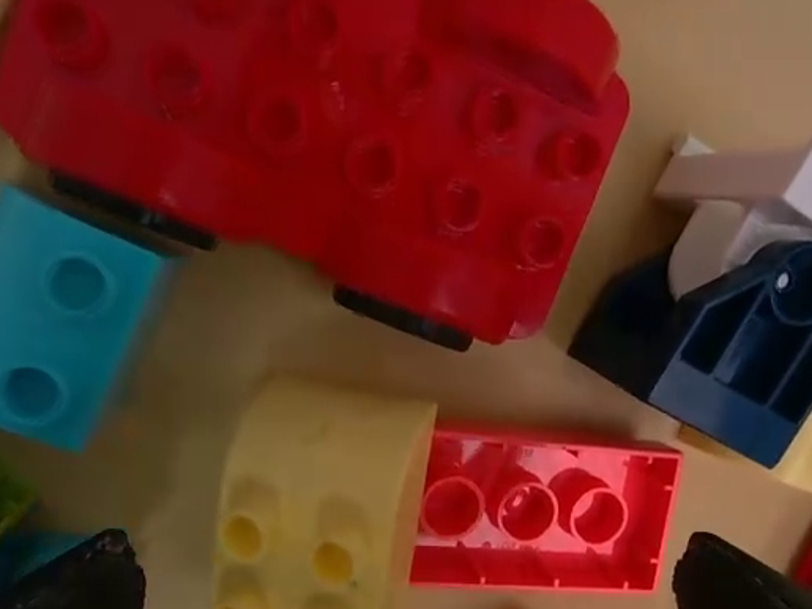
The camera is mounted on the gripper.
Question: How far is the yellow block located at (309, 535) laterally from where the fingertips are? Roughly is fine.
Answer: 16 millimeters to the left

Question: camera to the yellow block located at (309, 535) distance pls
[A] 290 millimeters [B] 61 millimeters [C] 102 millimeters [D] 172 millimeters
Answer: C

